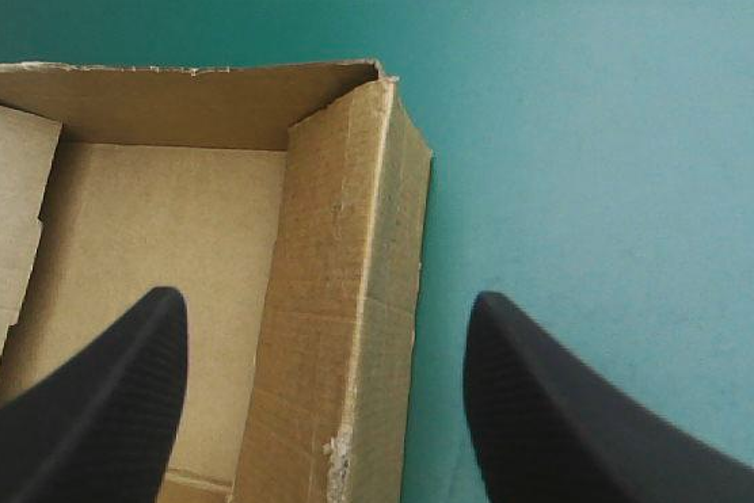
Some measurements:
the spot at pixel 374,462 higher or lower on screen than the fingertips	lower
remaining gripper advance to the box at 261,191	24.0 cm
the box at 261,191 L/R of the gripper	left
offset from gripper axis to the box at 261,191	3.4 cm left; 7.5 cm down
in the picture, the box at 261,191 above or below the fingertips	above
